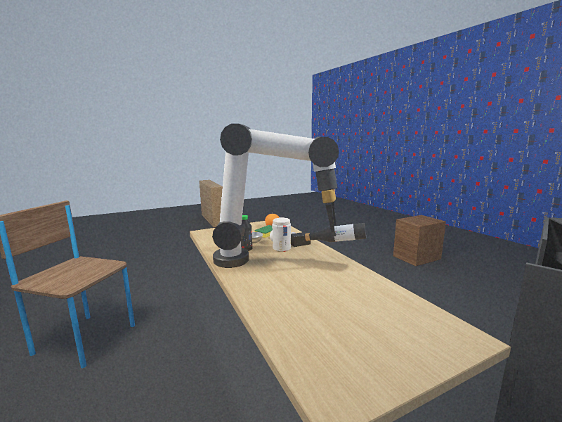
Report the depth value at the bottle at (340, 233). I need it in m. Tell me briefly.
Its depth is about 1.13 metres.

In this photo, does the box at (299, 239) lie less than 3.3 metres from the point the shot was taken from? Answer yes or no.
yes

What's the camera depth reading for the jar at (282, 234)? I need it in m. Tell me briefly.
Its depth is about 1.27 metres.

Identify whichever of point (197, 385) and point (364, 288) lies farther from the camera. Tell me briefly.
I think point (197, 385).

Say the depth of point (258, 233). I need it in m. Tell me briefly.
1.45 metres, roughly.

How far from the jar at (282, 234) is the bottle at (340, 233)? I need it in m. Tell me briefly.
Roughly 0.26 metres in a straight line.

